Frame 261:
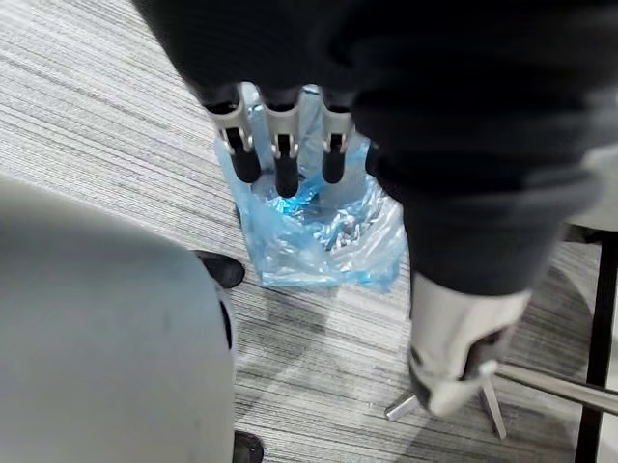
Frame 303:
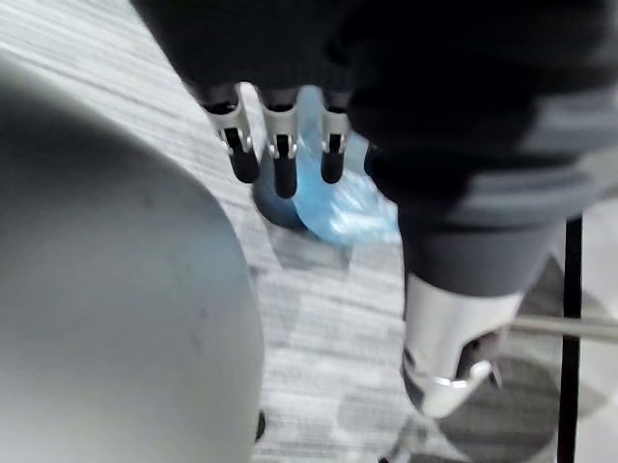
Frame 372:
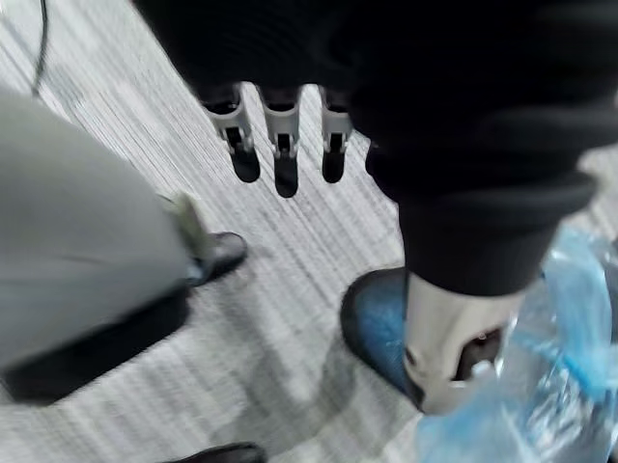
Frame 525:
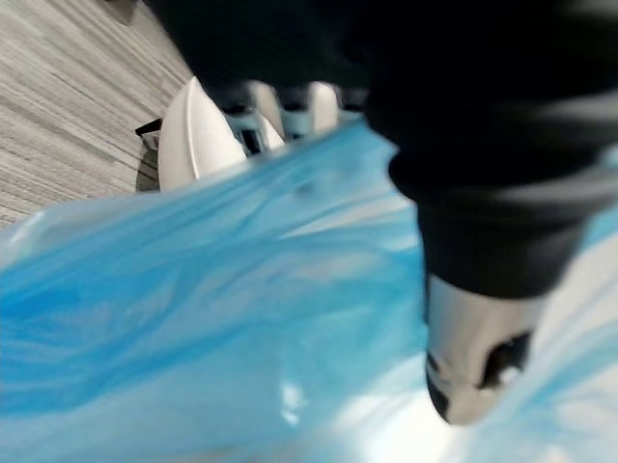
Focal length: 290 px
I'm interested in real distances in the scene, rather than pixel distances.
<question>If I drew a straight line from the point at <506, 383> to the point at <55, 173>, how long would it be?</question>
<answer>93.6 centimetres</answer>
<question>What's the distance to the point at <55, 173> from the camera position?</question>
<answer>69.3 centimetres</answer>
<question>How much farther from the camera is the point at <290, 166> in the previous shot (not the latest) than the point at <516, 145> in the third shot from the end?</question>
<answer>12.7 centimetres</answer>
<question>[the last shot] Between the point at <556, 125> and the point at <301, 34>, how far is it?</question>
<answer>5.0 centimetres</answer>
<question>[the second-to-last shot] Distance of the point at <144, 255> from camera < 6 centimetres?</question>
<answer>no</answer>
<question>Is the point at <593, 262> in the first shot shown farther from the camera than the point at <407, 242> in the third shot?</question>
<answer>yes</answer>
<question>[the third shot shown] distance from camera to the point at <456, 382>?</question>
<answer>7.5 centimetres</answer>
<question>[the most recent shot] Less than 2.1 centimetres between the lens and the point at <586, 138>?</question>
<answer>no</answer>
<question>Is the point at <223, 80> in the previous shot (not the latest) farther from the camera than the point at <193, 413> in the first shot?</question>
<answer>no</answer>
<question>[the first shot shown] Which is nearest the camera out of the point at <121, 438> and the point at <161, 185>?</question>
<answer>the point at <121, 438></answer>
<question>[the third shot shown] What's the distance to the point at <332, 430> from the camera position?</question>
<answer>49.9 centimetres</answer>
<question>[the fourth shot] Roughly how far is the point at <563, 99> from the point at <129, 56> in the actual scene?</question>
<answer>148.5 centimetres</answer>
